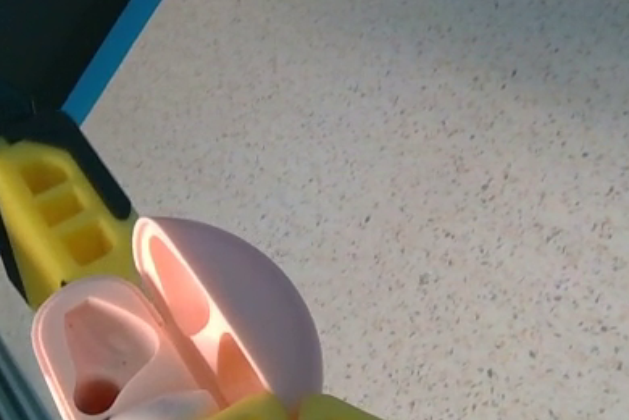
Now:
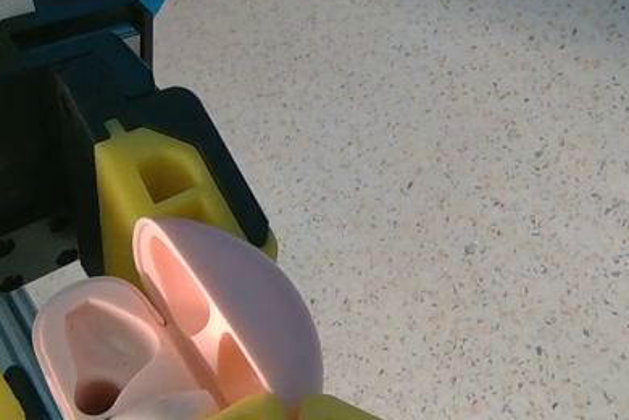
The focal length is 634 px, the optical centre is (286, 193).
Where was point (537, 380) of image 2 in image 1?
[489, 401]
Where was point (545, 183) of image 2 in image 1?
[492, 214]
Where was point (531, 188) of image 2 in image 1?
[479, 219]
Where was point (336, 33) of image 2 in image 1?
[296, 75]
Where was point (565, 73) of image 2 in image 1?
[506, 111]
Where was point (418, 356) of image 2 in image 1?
[379, 382]
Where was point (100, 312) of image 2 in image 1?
moved
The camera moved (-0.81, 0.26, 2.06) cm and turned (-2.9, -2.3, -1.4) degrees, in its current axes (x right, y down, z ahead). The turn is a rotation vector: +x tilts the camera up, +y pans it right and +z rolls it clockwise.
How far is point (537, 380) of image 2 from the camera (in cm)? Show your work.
In image 1: (489, 401)
Lens distortion: small
Without the rotation = (489, 401) rotated by (2.9, 2.3, 1.4) degrees = (509, 374)
Shift in x = 509 - 537 = -28 px
Pixels from centre = 509 - 286 = 223 px
Depth = (focal length · move right - pixels from centre · move ahead) / shift = (634 · (-0.81) - 223 · 2.06) / (-28) = (-513.54 - 459.38) / (-28) = -972.92 / (-28) = 34.7 cm
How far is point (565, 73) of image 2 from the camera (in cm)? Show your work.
In image 1: (506, 111)
Lens distortion: small
Without the rotation = (506, 111) rotated by (2.9, 2.3, 1.4) degrees = (539, 82)
Shift in x = 539 - 565 = -26 px
Pixels from centre = 539 - 286 = 253 px
Depth = (focal length · move right - pixels from centre · move ahead) / shift = (634 · (-0.81) - 253 · 2.06) / (-26) = (-513.54 - 521.18) / (-26) = -1034.72 / (-26) = 39.8 cm
